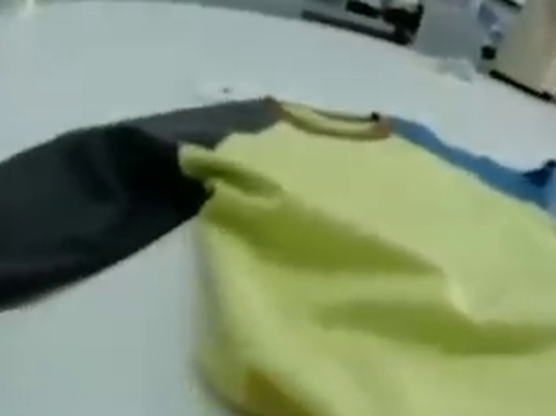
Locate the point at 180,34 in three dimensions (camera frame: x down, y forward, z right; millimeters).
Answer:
(-266, 565, -165)

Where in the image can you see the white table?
[8, 407]

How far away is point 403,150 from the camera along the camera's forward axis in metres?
0.354

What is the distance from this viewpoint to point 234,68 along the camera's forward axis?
1.526 feet

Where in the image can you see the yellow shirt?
(400,305)

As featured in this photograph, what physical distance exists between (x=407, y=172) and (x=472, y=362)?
18.7 cm

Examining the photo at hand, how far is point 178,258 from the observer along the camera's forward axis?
0.194 metres

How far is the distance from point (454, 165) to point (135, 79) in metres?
0.338

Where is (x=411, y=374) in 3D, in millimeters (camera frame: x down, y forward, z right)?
(69, 148, 53)

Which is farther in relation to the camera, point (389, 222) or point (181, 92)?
point (181, 92)

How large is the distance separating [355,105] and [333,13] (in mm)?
1882

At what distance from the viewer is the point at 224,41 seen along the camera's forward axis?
22.53 inches

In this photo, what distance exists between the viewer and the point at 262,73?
1.537 ft

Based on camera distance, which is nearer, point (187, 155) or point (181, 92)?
point (187, 155)

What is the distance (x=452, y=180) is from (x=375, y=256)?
181 mm

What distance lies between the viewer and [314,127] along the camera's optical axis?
350mm

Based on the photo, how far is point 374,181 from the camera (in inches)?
11.20

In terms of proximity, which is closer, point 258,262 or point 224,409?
point 224,409

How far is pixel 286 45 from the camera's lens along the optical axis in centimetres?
63.4
